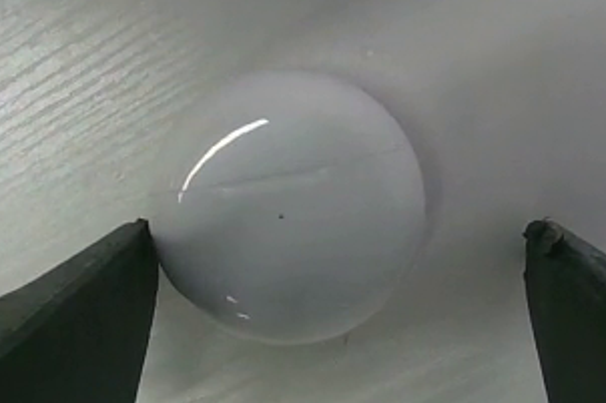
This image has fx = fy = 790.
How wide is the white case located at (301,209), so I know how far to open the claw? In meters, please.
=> 0.050 metres
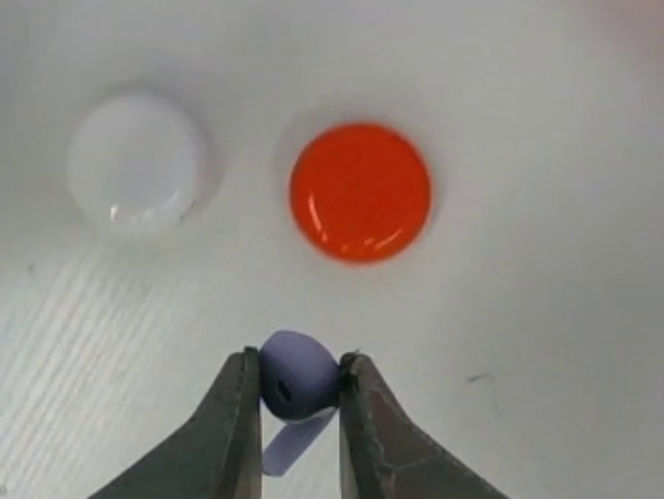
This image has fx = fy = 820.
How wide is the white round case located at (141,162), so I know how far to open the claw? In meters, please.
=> 0.050 metres
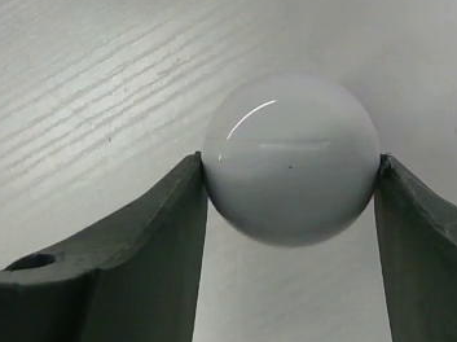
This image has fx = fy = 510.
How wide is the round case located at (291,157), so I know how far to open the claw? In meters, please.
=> 0.048 metres
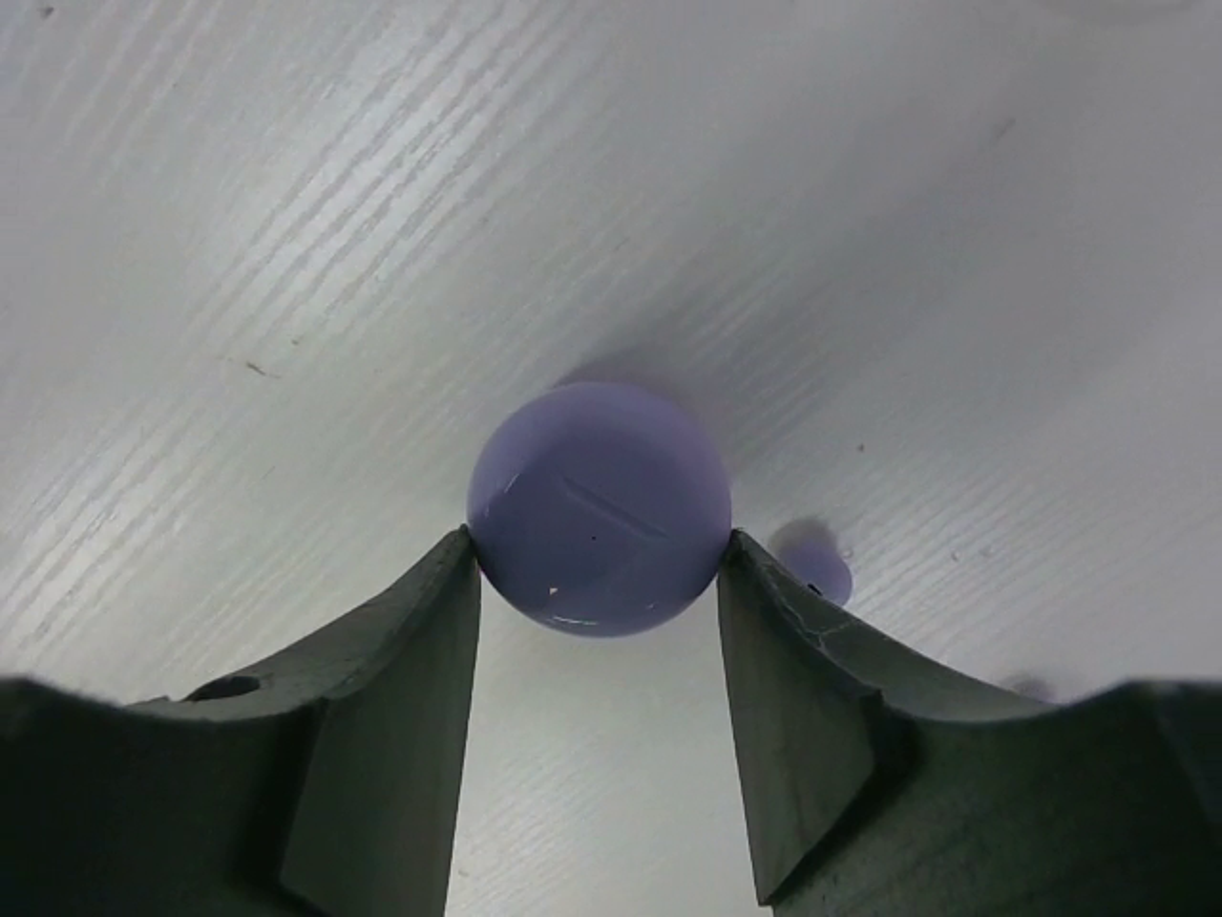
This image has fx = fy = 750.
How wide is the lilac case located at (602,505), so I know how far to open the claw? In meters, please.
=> 0.050 metres
